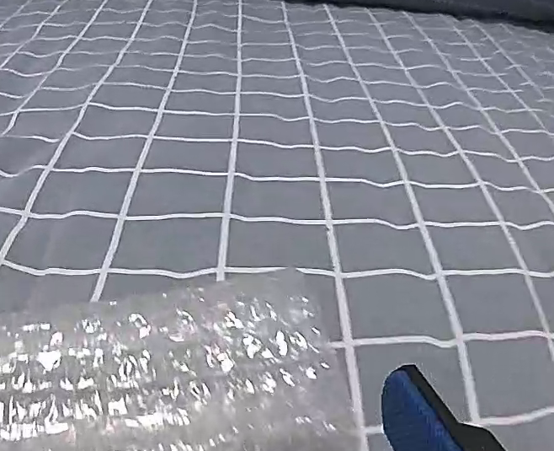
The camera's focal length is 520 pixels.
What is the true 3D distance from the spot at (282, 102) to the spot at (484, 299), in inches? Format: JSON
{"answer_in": 8.1}
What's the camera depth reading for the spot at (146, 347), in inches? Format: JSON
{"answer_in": 5.2}
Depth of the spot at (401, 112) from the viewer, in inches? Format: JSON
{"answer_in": 14.7}
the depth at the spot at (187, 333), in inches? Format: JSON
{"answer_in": 5.4}
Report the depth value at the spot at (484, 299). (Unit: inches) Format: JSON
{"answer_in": 8.8}
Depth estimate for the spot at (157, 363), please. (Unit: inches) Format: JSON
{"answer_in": 5.2}
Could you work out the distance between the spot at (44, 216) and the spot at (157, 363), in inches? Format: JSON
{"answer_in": 5.4}
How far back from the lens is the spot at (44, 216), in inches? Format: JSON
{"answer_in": 9.2}
